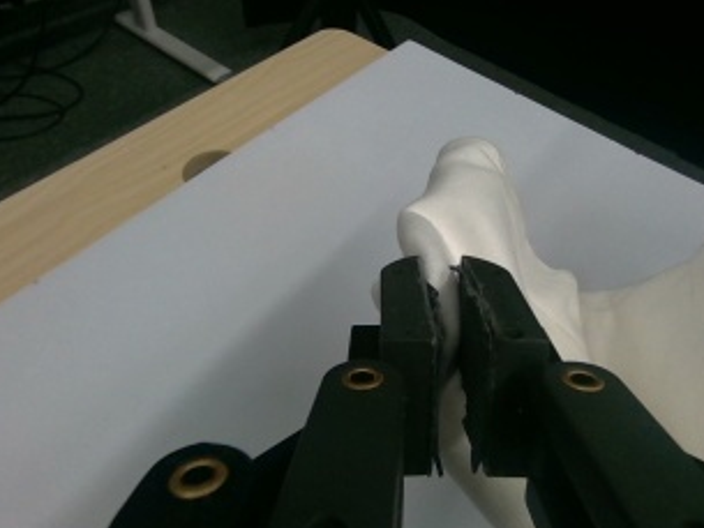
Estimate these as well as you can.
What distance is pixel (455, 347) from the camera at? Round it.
9 centimeters.

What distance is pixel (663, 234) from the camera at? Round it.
37 centimeters.

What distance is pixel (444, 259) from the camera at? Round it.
11 centimeters.

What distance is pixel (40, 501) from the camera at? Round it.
24 centimeters.

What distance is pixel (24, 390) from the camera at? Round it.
28 centimeters.

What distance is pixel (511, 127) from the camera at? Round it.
44 centimeters.

